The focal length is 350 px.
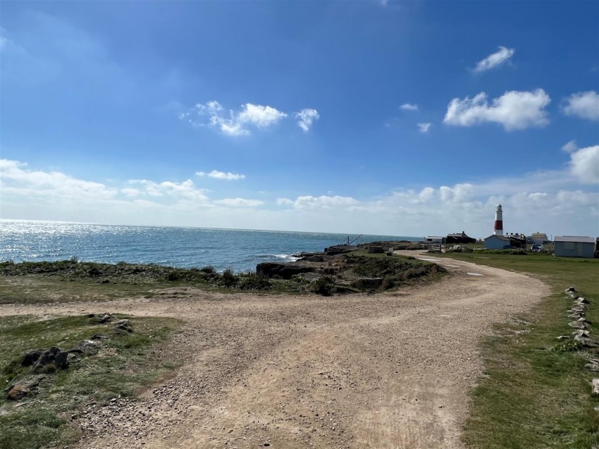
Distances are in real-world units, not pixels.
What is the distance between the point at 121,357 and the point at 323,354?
5.10m

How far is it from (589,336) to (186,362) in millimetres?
11336

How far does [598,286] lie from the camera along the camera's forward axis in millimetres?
20922

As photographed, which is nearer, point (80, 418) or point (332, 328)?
point (80, 418)

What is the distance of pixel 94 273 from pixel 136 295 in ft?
27.1

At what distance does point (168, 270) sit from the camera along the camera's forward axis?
24156mm

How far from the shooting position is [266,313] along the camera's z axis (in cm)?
1415

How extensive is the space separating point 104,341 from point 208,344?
274 cm

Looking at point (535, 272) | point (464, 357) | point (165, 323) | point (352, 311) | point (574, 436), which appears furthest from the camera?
point (535, 272)

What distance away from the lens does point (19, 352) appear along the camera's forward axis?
9242mm

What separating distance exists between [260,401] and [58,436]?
11.0ft

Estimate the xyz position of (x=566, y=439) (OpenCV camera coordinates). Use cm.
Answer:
(412, 332, 545)

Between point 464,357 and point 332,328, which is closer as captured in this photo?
point 464,357

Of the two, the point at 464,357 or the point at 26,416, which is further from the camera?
the point at 464,357

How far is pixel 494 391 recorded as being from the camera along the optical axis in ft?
23.7

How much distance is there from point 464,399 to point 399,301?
10354mm

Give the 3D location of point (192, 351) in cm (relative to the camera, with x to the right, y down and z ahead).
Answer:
(-293, 346, 963)

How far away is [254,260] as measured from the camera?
5278 cm

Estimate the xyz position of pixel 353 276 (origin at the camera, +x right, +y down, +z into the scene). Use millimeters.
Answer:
(4195, 4058, 27453)

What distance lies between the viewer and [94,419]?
618 centimetres

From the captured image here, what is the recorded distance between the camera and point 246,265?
45.5 metres

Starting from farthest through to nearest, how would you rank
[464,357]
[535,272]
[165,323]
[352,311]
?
1. [535,272]
2. [352,311]
3. [165,323]
4. [464,357]

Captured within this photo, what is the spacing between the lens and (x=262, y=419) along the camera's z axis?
247 inches
